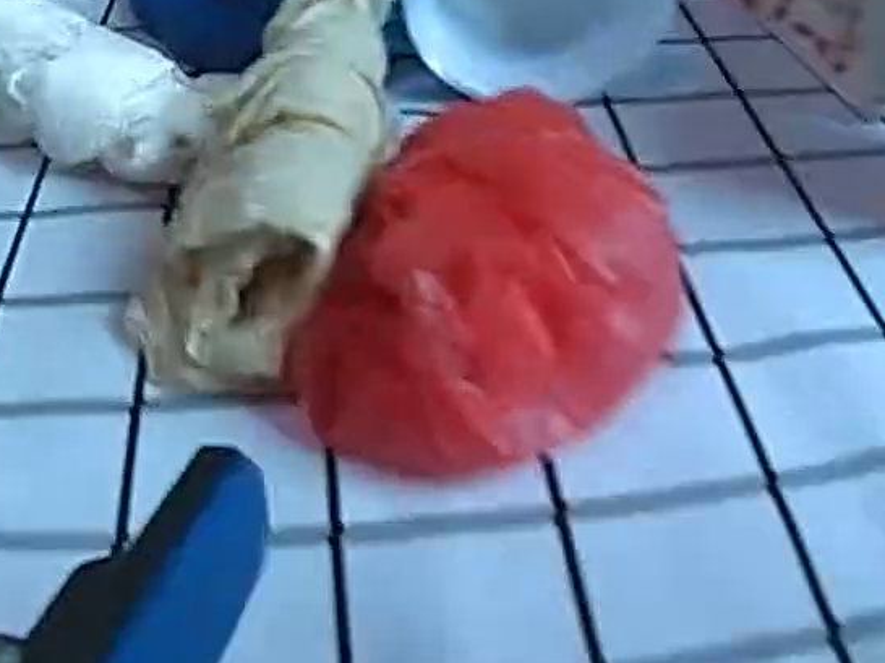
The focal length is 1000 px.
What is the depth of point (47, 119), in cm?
26.4
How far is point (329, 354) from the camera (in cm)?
19.9
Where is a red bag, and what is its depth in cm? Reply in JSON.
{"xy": [498, 300], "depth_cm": 19.1}
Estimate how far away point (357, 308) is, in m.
0.195
